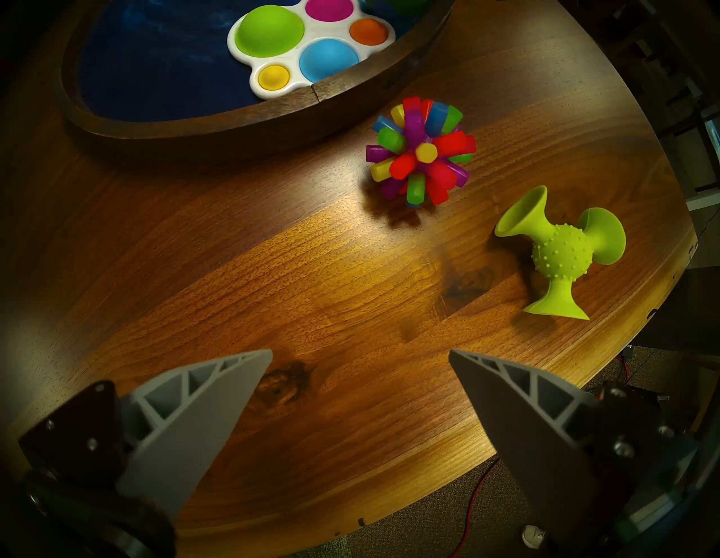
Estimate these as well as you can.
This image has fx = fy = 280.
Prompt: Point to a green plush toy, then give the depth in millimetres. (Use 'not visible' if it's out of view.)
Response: not visible

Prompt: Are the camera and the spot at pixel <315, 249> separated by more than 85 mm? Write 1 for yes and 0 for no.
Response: 1

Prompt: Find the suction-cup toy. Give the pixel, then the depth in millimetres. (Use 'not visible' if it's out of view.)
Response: <560, 253>, 189 mm

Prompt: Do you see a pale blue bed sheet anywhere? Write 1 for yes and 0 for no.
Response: 0

